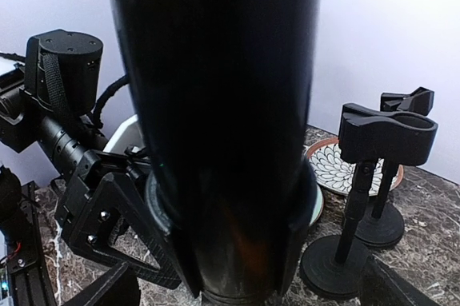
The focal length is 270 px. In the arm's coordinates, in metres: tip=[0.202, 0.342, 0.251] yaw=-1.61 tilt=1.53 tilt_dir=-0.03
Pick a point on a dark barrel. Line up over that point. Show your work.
Dark barrel: at (224, 108)
Spot straight below the gripper: below the picture
Error right in the picture ≈ -0.002 m
Error up in the picture ≈ -0.014 m, after correcting for the viewing angle (in raw pixels, the point is above the landing spot)
Picture right, in the arm's axes = (cos(yaw), sin(yaw)) = (cos(-1.61), sin(-1.61)) = (-0.039, -0.999)
Picture up, in the arm's axes = (-sin(yaw), cos(yaw)) = (0.999, -0.039)
Move = error right * picture right + error up * picture up = -0.002 * (-0.039, -0.999) + (-0.014) * (0.999, -0.039) = (-0.014, 0.003) m
New position = tip + move = (0.202, 0.342) + (-0.014, 0.003) = (0.188, 0.345) m
Distance to move = sqrt((-0.014)^2 + 0.003^2) = 0.014 m
Lined up already (within 0.02 m)? 0.014 < 0.02, so yes
